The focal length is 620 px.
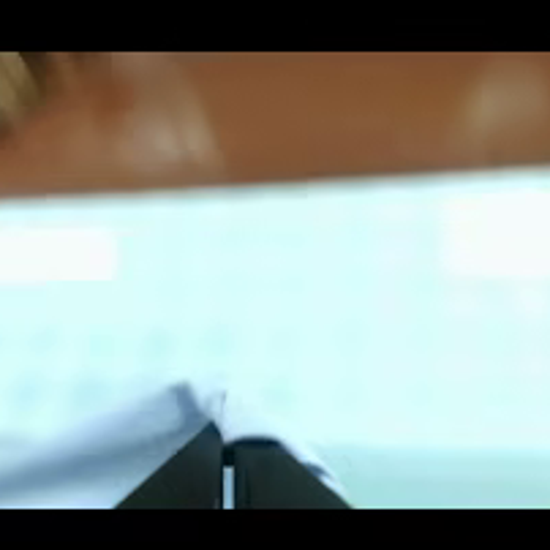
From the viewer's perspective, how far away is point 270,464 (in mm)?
154

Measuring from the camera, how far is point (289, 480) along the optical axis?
0.144 meters

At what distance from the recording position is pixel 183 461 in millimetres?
154

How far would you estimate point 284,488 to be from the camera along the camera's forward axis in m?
0.139

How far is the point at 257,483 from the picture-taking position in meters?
0.151
